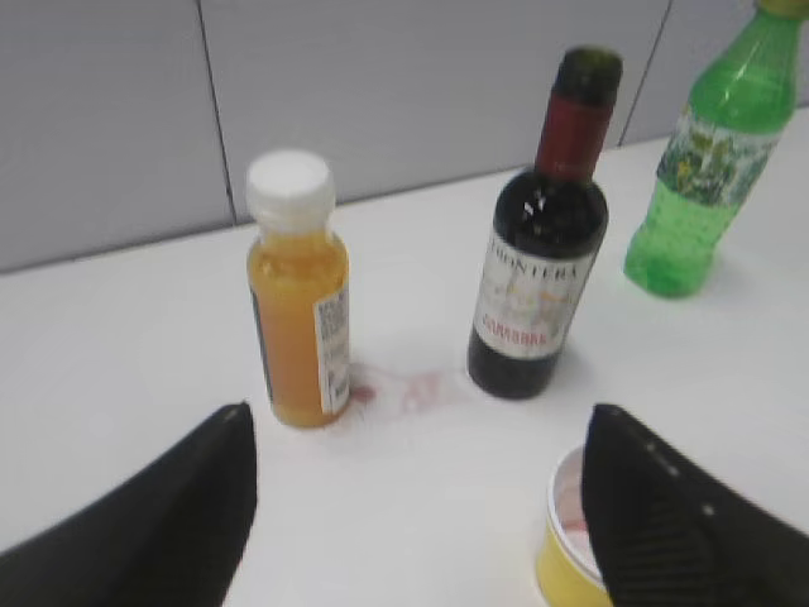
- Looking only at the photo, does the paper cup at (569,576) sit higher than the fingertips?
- no
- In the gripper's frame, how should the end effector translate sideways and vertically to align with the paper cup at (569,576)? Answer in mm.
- 66 mm right / 139 mm down
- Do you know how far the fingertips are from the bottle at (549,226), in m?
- 0.210 m
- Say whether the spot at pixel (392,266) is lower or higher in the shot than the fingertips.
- higher
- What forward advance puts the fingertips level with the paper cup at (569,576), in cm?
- 10.7 cm
